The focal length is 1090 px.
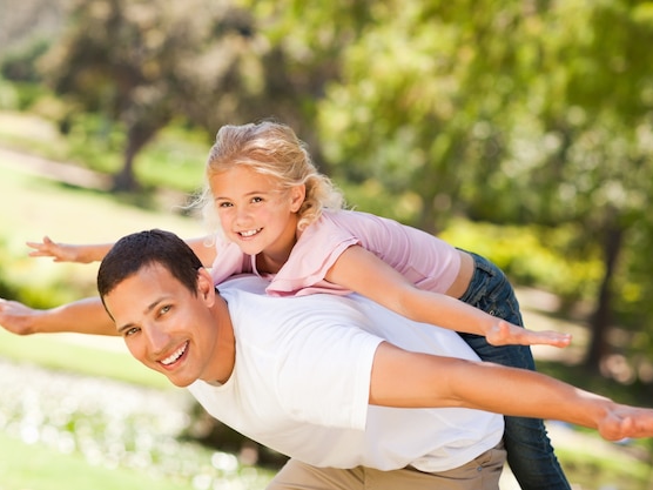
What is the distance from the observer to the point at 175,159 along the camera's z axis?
1825 inches

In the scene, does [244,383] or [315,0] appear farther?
[315,0]

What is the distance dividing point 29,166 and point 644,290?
27811 mm

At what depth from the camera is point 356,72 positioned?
19.7 meters

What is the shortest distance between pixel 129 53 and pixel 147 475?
31500 mm

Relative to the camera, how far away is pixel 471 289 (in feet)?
11.6

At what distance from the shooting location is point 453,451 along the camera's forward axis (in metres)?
3.08

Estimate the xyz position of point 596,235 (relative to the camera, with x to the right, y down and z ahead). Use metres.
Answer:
(5.63, -0.20, 22.77)

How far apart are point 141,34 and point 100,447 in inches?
1195

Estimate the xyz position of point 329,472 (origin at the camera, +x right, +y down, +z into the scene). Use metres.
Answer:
(0.01, 0.67, 3.22)

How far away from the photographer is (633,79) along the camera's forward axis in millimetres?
8742

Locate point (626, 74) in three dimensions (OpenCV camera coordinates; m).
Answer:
(2.41, -1.37, 8.75)

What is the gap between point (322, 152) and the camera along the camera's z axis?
39.4 metres

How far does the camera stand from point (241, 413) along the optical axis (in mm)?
2919

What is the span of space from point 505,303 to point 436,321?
0.77 m

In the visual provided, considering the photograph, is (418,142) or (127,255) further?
(418,142)

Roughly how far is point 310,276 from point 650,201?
46.5 ft

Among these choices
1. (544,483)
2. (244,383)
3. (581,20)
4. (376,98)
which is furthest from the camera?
(376,98)

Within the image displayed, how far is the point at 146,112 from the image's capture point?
3829 cm

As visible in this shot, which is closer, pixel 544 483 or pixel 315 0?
pixel 544 483

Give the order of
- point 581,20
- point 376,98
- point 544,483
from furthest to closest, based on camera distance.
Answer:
point 376,98 > point 581,20 > point 544,483

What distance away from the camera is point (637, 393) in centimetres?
2050

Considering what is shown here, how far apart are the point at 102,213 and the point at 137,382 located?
63.3ft
